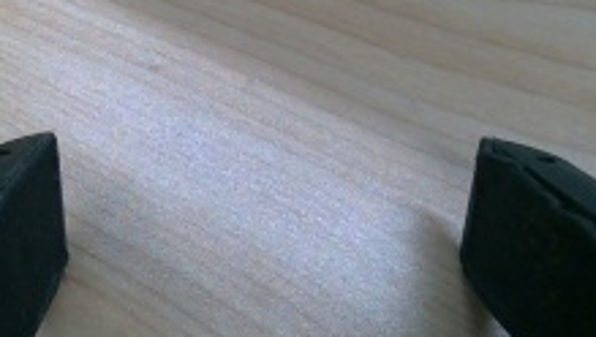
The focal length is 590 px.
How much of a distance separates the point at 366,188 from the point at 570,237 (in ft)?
0.145

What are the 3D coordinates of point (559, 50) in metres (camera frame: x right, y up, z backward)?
(0.055, 0.026, -0.135)

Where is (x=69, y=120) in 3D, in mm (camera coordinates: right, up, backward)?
(-45, 9, -112)

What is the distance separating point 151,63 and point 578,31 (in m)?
0.093

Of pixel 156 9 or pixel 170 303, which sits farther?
pixel 156 9

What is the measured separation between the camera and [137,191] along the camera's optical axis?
10.8 cm

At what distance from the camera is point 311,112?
0.120 m

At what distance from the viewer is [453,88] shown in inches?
4.98

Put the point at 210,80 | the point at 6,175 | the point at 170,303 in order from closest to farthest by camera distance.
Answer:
the point at 6,175 → the point at 170,303 → the point at 210,80

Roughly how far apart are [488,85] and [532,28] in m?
0.020

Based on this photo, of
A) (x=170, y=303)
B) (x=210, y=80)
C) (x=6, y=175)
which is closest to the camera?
(x=6, y=175)

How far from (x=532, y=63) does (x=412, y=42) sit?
2.5 cm

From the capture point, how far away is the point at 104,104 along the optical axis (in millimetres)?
115

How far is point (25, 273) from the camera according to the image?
73mm

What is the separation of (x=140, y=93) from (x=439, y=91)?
0.201 feet

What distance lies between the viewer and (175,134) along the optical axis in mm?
114

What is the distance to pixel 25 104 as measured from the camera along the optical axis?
0.113m

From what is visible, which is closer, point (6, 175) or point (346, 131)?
point (6, 175)

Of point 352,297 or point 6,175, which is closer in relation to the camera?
point 6,175

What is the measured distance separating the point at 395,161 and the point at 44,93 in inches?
2.80

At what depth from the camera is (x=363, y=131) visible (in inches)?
4.70

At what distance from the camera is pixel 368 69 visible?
0.415ft

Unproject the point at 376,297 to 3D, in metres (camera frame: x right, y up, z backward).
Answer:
(0.013, -0.022, -0.105)
